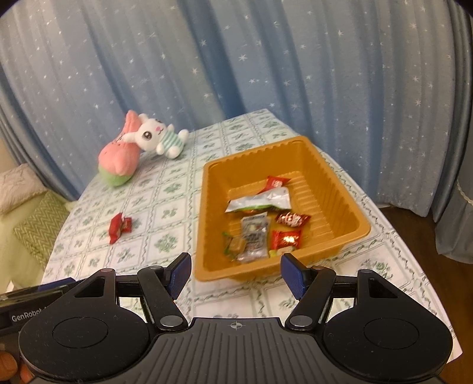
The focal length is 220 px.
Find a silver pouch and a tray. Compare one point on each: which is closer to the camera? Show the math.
Silver pouch: at (260, 202), depth ≈ 37.0 cm
Tray: at (349, 207), depth ≈ 25.3 cm
Comparison: 25.3 < 37.0
Answer: tray
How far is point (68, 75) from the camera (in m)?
0.71
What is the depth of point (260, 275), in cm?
28.5
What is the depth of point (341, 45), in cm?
57.7
